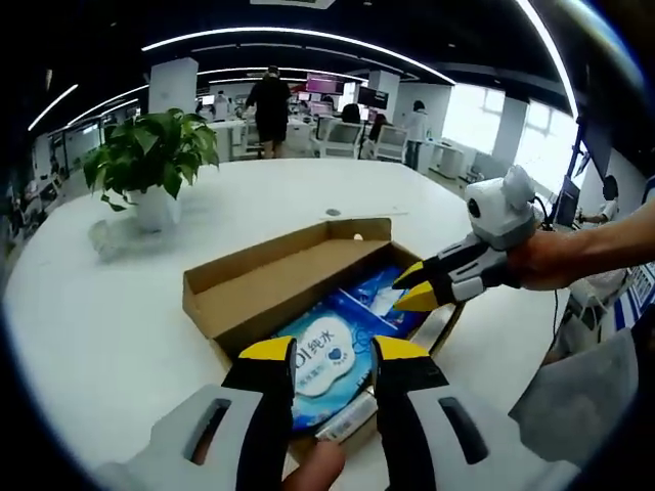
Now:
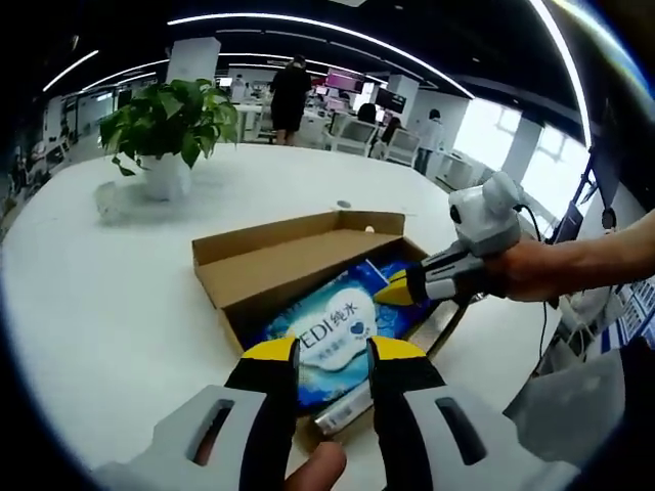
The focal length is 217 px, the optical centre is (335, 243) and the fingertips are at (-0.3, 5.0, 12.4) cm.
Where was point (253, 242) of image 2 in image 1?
[243, 266]
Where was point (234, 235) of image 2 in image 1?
[225, 261]
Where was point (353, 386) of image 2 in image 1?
[339, 409]
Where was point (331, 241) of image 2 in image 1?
[320, 254]
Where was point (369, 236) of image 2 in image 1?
[359, 245]
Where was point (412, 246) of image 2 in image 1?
[402, 250]
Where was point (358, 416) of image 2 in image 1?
[357, 430]
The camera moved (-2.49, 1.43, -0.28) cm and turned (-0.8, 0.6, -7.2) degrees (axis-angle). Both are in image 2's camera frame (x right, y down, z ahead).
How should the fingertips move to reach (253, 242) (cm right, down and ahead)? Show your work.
In image 1: (243, 266)
Lens distortion: too large to triangulate
Depth: about 33.1 cm
Right of the camera: about -13.2 cm
Down from the camera: about -0.1 cm
Offset = (right, down, depth) - fingertips = (-13.2, -0.1, 33.1) - (-0.3, 5.0, 12.4) = (-12.9, -5.1, 20.7) cm
Would closing now pinch that exact spot? no
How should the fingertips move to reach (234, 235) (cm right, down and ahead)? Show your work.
In image 1: (225, 261)
Lens distortion: too large to triangulate
Depth: about 30.9 cm
Right of the camera: about -15.6 cm
Down from the camera: about -1.2 cm
Offset = (right, down, depth) - fingertips = (-15.6, -1.2, 30.9) - (-0.3, 5.0, 12.4) = (-15.3, -6.2, 18.5) cm
Would closing now pinch that exact spot? no
